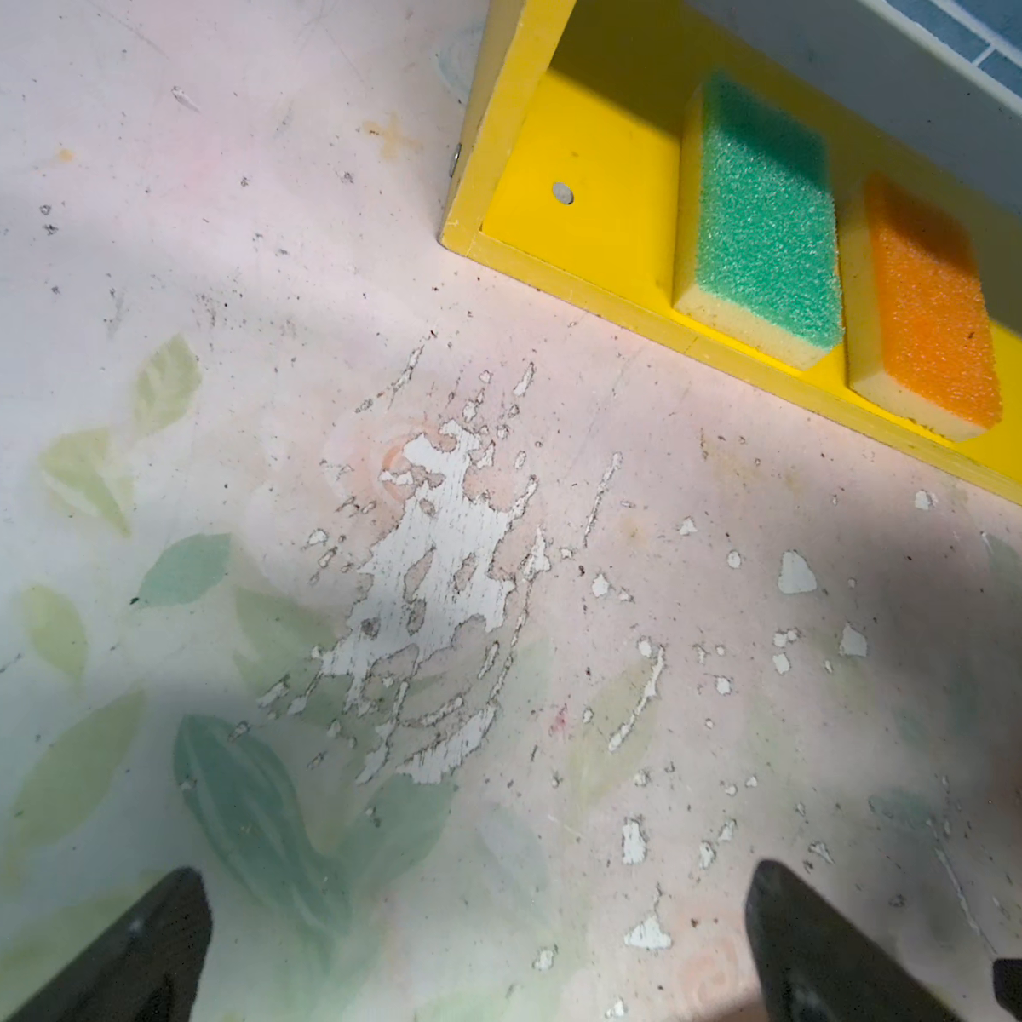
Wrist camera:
If you stretched a string from the orange sponge @ (928, 300) straight to the green sponge @ (768, 221), how long would it be? Reply in plain English.
Measured in 3D, the distance from the orange sponge @ (928, 300) to the green sponge @ (768, 221) is 9.5 centimetres.
What's the end-to-end length of the green sponge @ (768, 221)? Reply in plain English.
The overall length of the green sponge @ (768, 221) works out to 11.5 centimetres.
What's the z-distance of the orange sponge @ (928, 300) from the camera? Reply in plain English.
Relative to the camera, the orange sponge @ (928, 300) sits at a depth of 26.8 centimetres.
